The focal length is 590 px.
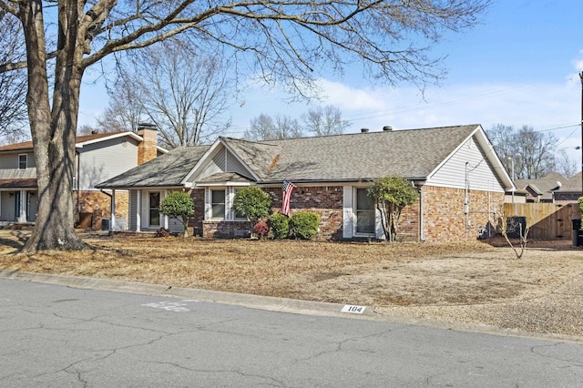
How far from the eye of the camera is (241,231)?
2714 cm

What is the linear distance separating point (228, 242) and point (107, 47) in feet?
30.8

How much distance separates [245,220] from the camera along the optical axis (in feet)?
89.0

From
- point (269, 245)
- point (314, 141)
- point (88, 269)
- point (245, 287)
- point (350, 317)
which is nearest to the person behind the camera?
point (350, 317)

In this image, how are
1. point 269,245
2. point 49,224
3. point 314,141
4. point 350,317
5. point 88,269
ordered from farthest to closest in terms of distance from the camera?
1. point 314,141
2. point 269,245
3. point 49,224
4. point 88,269
5. point 350,317

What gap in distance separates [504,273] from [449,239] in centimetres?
1165

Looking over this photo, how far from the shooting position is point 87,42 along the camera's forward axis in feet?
59.9

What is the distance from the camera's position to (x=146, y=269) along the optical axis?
14547 mm

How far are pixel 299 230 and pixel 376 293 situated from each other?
1363cm

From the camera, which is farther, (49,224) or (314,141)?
(314,141)

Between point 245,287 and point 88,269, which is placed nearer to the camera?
point 245,287

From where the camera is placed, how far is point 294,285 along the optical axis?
1198 centimetres

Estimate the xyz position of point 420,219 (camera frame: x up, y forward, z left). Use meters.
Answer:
(-0.98, 23.05, -5.06)

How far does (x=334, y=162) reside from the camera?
26750mm

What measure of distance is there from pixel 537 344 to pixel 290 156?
74.1 ft

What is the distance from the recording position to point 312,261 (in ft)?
53.3

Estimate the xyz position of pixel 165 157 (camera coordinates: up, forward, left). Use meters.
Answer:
(2.18, 34.62, 7.44)

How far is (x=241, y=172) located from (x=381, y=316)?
19.3 meters

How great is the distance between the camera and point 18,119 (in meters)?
27.3

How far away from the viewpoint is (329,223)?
2511 centimetres

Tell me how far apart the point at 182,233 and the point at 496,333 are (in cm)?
2267

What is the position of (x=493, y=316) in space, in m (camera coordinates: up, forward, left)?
(-1.84, 8.84, -3.04)

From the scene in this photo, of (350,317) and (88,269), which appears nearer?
(350,317)
